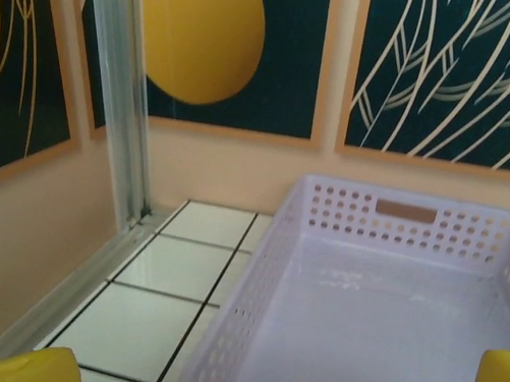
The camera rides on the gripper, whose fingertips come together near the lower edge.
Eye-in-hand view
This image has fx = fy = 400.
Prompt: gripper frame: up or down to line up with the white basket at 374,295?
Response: down

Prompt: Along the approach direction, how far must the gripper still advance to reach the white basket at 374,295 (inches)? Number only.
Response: 10.5

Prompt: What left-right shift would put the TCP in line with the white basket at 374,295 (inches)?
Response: right by 4.0

